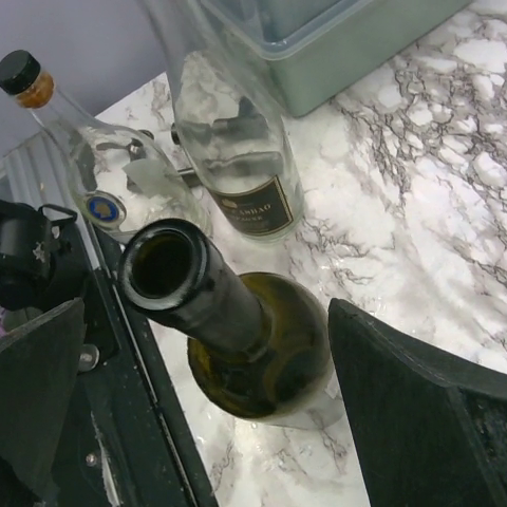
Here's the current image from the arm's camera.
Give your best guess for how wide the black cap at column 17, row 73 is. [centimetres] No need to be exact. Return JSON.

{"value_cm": 3}

